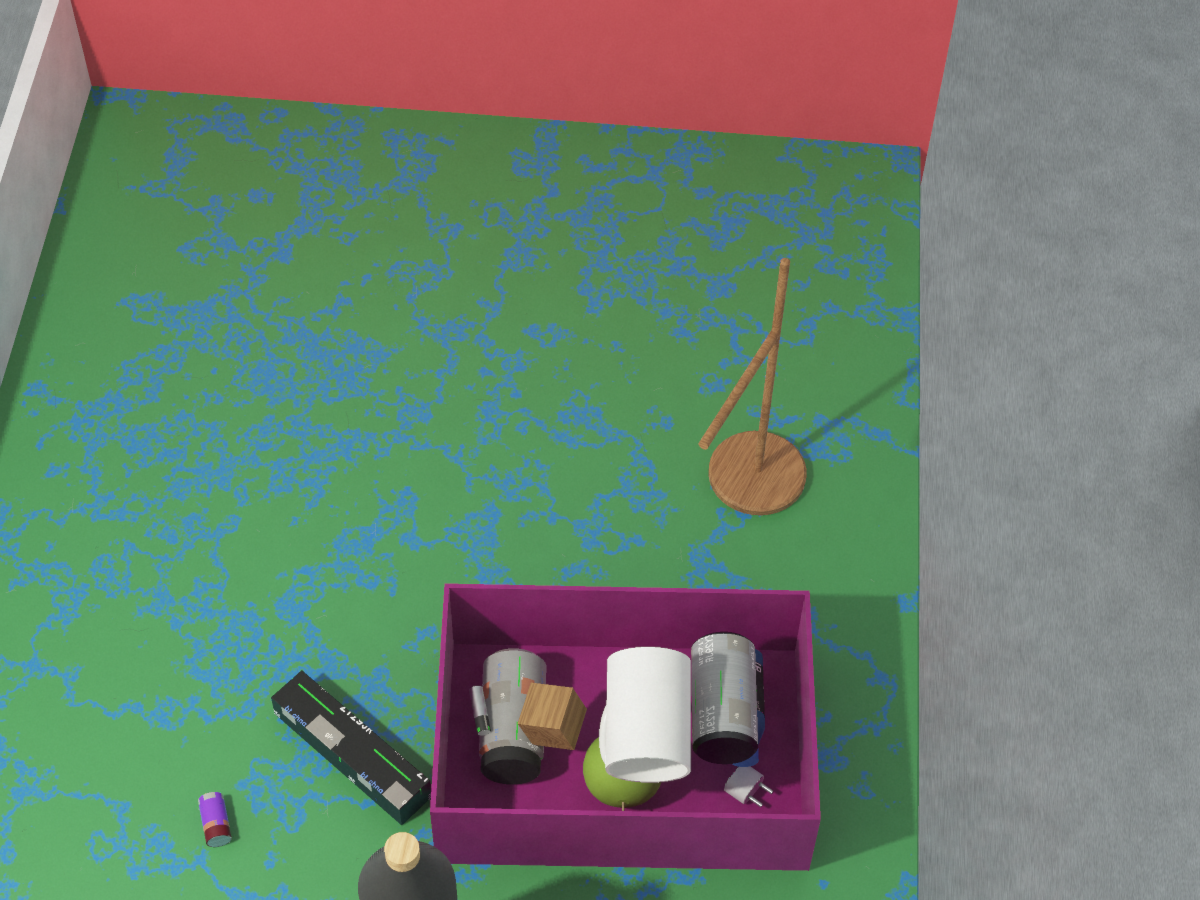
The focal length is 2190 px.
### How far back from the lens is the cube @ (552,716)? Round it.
approximately 7 ft

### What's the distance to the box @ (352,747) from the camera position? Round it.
approximately 7 ft

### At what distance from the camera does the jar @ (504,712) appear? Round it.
approximately 7 ft

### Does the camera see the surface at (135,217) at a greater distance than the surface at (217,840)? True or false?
true

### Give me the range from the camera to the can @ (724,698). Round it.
approximately 7 ft

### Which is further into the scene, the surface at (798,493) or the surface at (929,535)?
the surface at (929,535)

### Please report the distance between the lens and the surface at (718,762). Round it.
approximately 7 ft

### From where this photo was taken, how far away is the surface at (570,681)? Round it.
approximately 8 ft

